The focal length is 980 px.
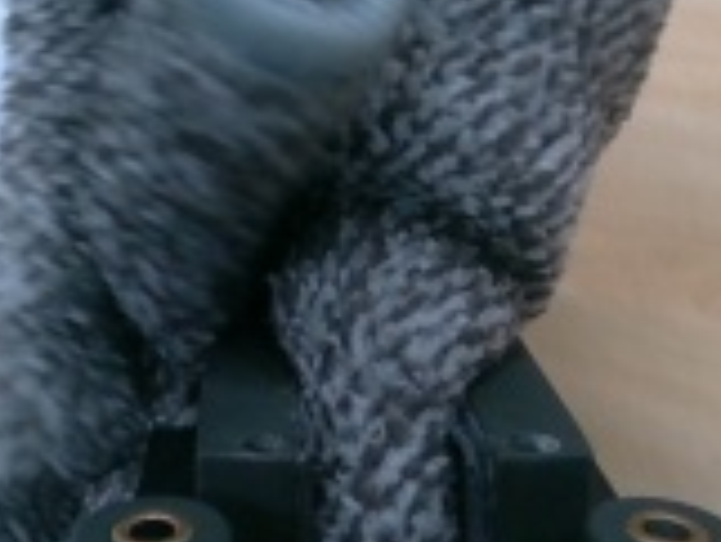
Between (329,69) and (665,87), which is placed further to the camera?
(665,87)

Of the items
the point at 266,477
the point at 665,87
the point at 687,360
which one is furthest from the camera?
the point at 665,87

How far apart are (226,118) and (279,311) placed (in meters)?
0.019

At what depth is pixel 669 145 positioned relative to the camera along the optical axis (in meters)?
0.228

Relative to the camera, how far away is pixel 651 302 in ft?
0.665

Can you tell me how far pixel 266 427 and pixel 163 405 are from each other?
0.85 inches

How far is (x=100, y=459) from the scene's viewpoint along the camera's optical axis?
0.095 meters

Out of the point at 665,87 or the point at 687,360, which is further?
the point at 665,87

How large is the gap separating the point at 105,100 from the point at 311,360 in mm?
31

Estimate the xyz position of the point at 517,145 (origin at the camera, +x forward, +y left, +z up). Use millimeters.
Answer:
(88, -14, 11)

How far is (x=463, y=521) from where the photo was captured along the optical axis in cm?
8.1

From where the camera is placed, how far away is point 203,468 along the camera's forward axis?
0.247 ft

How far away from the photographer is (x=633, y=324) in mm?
200

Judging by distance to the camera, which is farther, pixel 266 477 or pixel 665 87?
pixel 665 87

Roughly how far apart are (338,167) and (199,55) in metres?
0.017

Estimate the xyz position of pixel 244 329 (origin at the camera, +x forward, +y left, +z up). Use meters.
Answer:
(0.096, 0.012, -0.006)

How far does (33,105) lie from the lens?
3.64 inches

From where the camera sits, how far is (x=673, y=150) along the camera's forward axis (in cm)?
22.7

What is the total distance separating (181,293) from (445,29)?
0.113 feet

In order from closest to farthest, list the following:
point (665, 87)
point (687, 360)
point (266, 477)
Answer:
point (266, 477) → point (687, 360) → point (665, 87)

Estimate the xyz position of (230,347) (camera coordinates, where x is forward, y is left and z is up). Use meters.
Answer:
(0.093, 0.013, -0.007)

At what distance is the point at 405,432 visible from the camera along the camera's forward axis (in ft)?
0.270
